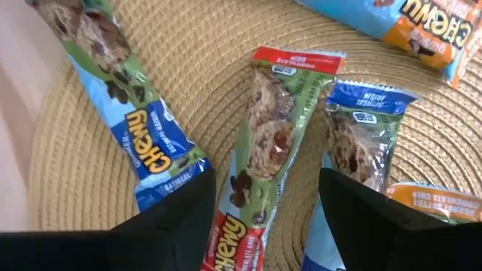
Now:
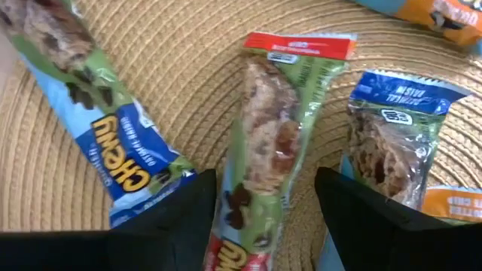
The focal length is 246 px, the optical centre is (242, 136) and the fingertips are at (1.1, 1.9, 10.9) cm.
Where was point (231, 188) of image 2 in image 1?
[236, 174]
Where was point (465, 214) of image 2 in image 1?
[426, 206]
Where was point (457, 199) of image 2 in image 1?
[420, 193]
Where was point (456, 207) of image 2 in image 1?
[418, 200]
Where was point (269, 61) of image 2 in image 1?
[272, 72]
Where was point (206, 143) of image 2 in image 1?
[218, 137]
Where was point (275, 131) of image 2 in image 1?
[274, 129]
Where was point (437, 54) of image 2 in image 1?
[415, 73]
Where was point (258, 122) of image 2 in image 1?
[261, 121]
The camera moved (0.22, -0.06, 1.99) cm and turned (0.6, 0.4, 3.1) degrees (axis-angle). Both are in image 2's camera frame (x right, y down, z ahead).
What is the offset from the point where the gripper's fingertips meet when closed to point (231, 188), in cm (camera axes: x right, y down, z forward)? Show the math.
Match in image 1: (236, 174)
Lens distortion: small
With the camera's turn undone = (236, 174) rotated by (-0.6, -0.4, -3.1) degrees = (236, 177)
Disparity in y = 177 - 188 = -11 px
Pixels from centre = 177 - 136 = 41 px
Depth = (focal length * move down - pixels from centre * move ahead) / disparity = (246 * (-0.06) - 41 * 1.99) / (-11) = (-14.76 - 81.59) / (-11) = -96.35 / (-11) = 8.8 cm
Right of the camera = (x - centre x) * depth / focal length = (231 - 242) * 8.8 / 246 = -0.4 cm
Down from the camera = (y - centre y) * depth / focal length = (188 - 136) * 8.8 / 246 = 1.9 cm
Offset = (right, down, depth) - fingertips = (-0.4, 1.9, 8.8) - (1.1, 1.9, 10.9) = (-1.5, 0.0, -2.1) cm
Between the fingers? yes
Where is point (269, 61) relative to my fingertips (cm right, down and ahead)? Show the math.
Match in image 1: (272, 72)
Lens distortion: small, but there's too little parallax to triangulate reliably
Estimated depth ≈ 9.4 cm
Right of the camera = (x - centre x) * depth / focal length = (269 - 242) * 9.4 / 246 = 1.0 cm
Down from the camera = (y - centre y) * depth / focal length = (61 - 136) * 9.4 / 246 = -2.9 cm
Offset = (right, down, depth) - fingertips = (1.0, -2.9, 9.4) - (1.1, 1.9, 10.9) = (-0.1, -4.8, -1.5) cm
Between the fingers? no
